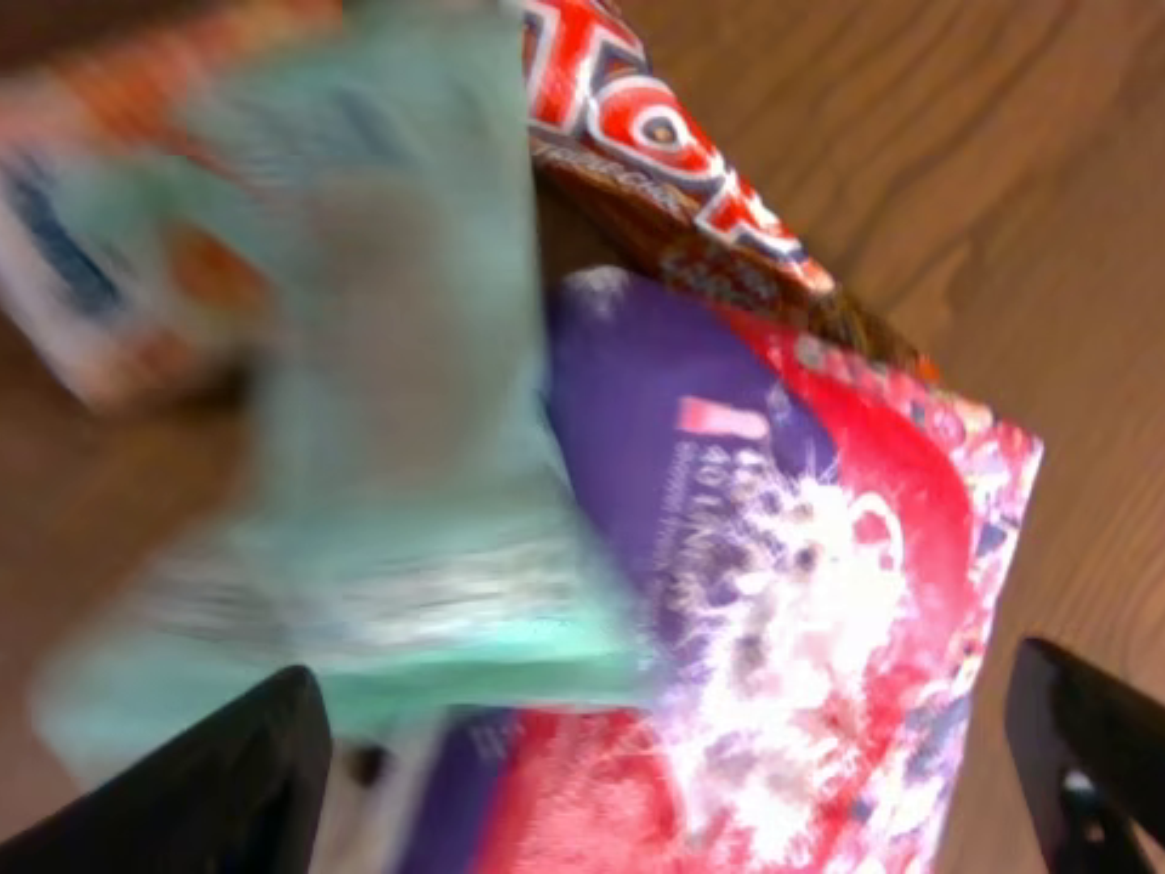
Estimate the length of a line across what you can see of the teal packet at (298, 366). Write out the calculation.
Physical size ~ 12.1 cm
Edge pixels: (257, 68), (350, 734)
Size in the image = sqrt((350 - 257)**2 + (734 - 68)**2) = 672 px
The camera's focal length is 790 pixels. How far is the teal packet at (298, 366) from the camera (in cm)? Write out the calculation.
Depth = focal length * physical size / size in the image = 790 * 12.1 / 672 = 14.2 cm
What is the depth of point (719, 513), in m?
0.15
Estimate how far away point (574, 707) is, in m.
0.15
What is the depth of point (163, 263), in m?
0.14
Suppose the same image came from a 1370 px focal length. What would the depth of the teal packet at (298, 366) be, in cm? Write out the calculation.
Depth = focal length * physical size / size in the image = 1370 * 12.1 / 672 = 24.7 cm
